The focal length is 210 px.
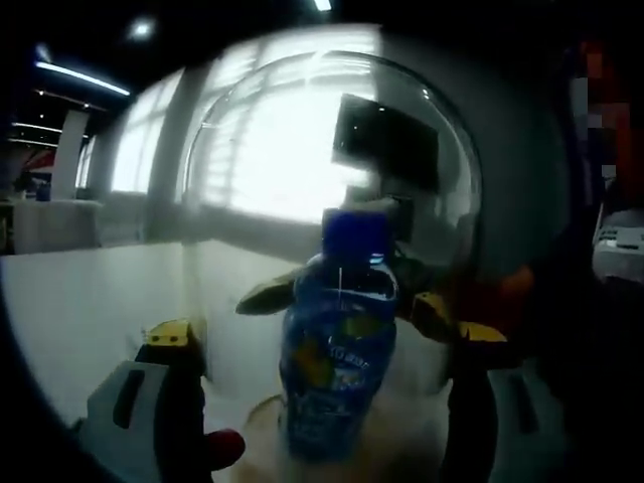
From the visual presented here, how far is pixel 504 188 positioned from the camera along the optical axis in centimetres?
95.4

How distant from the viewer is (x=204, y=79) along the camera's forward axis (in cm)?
168.0

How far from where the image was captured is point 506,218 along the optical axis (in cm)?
95.4

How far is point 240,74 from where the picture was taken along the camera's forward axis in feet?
4.92

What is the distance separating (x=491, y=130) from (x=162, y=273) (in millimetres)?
1819

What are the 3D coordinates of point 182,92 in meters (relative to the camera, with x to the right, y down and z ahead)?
(-1.879, -1.830, 1.790)

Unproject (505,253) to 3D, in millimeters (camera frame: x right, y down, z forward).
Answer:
(1079, 118, 952)

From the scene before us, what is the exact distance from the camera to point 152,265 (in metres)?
0.50

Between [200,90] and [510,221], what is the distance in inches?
122.12

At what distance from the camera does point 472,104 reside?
1.00 m

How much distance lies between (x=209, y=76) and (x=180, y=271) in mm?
2406

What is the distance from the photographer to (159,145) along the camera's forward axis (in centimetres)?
182.7

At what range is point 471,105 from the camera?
39.69 inches

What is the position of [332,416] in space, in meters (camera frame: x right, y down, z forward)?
(0.003, 0.107, 0.091)

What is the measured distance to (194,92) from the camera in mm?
1711
